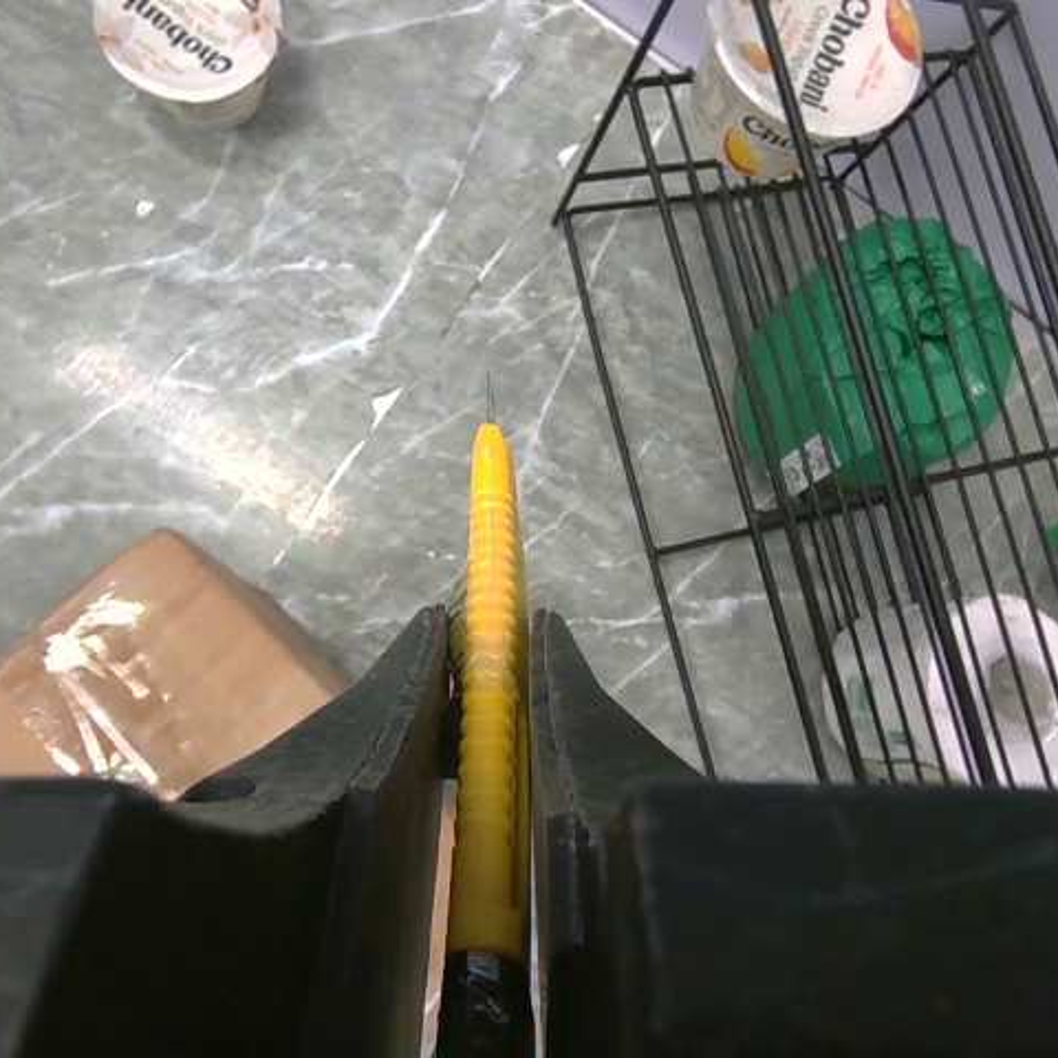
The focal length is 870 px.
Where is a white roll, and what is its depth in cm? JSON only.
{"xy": [878, 688], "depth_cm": 44.7}
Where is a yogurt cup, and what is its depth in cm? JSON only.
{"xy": [190, 54], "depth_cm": 45.5}
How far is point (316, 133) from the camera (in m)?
0.51
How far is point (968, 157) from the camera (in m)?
0.49
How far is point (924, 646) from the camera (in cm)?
43.0
